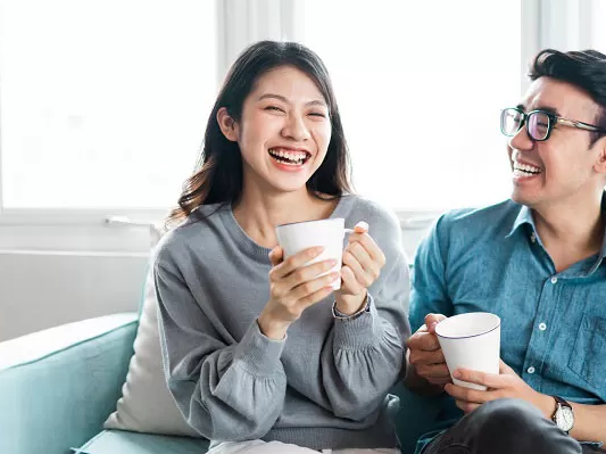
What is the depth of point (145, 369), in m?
1.747
